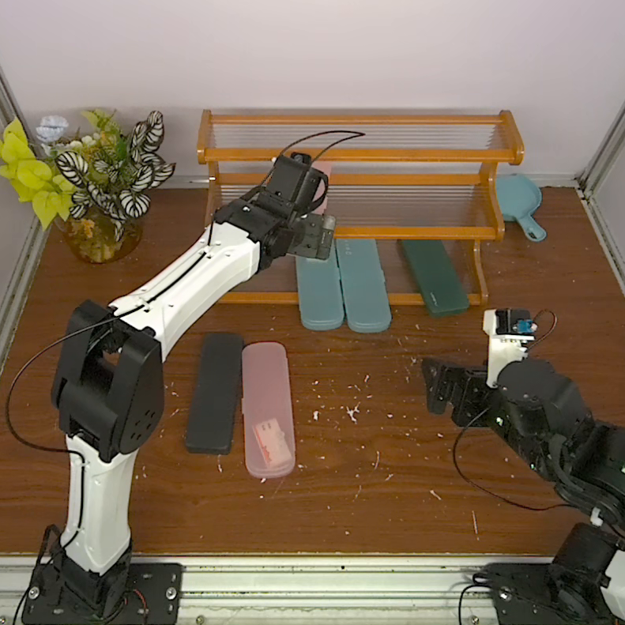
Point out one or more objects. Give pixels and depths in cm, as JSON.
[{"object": "potted plant in vase", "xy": [90, 181], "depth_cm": 87.9}]
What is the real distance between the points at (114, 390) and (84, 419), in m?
0.05
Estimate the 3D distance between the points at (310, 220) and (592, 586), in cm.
54.6
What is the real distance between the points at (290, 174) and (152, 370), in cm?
31.1
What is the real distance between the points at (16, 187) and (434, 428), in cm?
76.0
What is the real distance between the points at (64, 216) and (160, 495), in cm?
44.1
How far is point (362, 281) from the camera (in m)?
1.03
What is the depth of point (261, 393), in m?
0.93
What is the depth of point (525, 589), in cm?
74.3
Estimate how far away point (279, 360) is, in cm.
96.3
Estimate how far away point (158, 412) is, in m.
0.56
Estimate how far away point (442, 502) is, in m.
0.82
